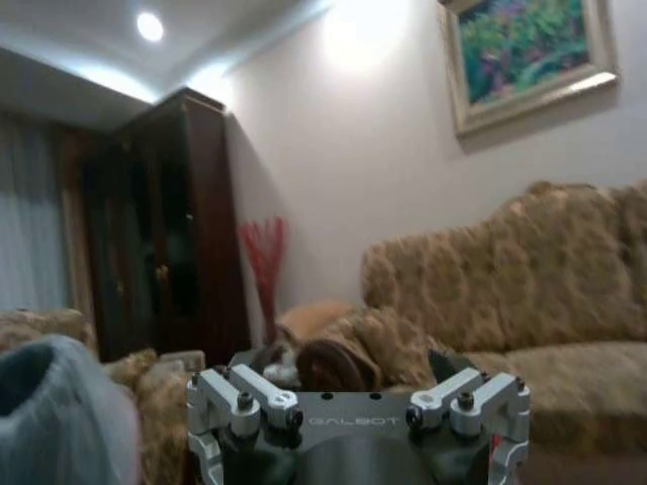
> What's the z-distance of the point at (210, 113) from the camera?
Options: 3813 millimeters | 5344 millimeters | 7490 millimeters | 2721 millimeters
2721 millimeters
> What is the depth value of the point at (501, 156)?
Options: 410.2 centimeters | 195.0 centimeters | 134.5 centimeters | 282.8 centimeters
195.0 centimeters
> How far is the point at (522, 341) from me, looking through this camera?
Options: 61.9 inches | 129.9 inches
61.9 inches
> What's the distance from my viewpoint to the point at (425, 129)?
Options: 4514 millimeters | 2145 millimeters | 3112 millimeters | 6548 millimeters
2145 millimeters
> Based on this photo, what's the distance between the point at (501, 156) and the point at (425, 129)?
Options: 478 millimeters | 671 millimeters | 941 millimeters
478 millimeters
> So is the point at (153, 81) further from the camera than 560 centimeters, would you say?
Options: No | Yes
No
